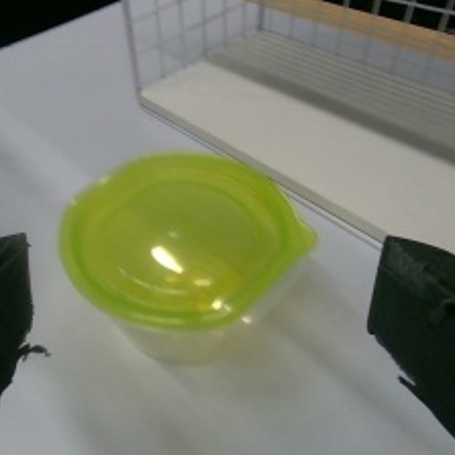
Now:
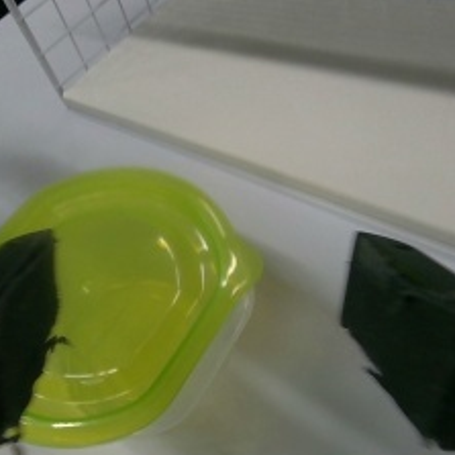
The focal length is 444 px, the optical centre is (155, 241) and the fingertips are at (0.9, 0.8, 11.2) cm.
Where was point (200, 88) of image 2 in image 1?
[261, 116]
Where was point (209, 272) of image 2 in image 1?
[273, 243]
